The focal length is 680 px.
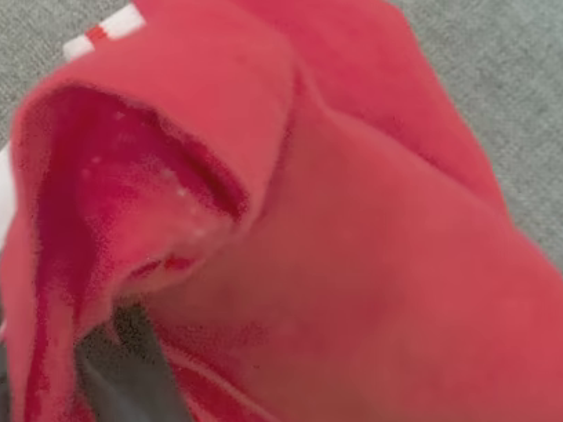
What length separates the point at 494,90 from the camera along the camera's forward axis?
0.535 ft

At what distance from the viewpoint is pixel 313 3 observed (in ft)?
0.49

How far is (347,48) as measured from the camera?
0.15m

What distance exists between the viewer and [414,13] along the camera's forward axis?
0.532ft

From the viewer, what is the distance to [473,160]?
0.513 ft
